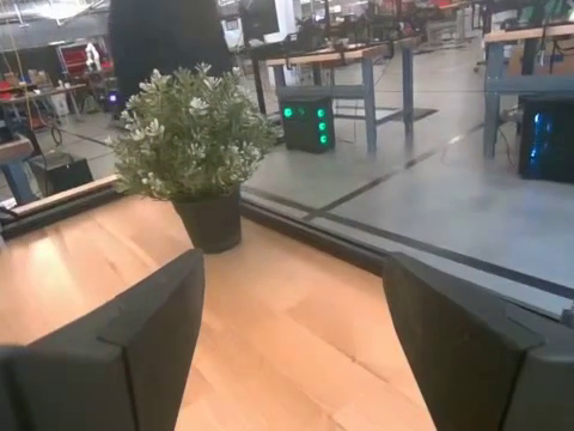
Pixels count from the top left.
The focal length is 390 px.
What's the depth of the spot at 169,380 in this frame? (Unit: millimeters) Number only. 85
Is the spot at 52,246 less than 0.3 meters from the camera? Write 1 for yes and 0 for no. 0
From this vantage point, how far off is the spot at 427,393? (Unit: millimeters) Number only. 87
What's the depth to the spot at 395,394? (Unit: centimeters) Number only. 27
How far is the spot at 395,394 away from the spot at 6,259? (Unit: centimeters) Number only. 58
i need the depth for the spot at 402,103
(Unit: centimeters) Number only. 374
